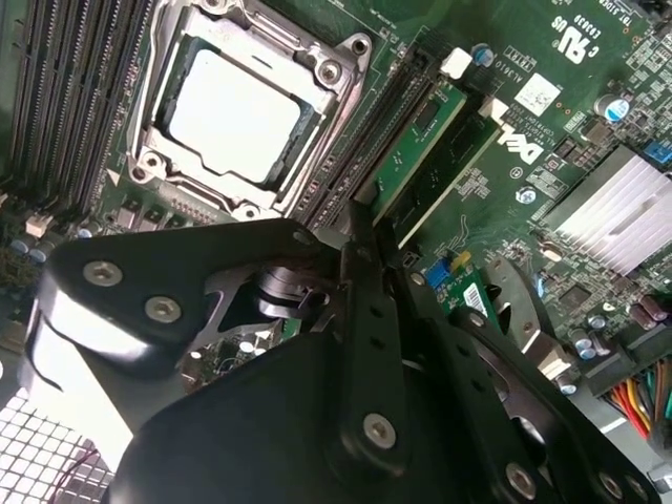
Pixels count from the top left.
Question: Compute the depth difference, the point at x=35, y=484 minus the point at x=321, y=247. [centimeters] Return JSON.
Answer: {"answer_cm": 26.0}

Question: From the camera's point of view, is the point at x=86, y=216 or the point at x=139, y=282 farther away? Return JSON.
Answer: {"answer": "point at x=86, y=216"}

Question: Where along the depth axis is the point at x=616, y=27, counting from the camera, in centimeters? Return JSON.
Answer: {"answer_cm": 14.3}

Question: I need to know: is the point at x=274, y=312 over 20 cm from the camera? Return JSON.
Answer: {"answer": false}

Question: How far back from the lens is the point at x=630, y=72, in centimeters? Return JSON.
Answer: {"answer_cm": 15.1}

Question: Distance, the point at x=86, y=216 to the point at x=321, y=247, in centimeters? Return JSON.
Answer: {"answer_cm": 13.5}

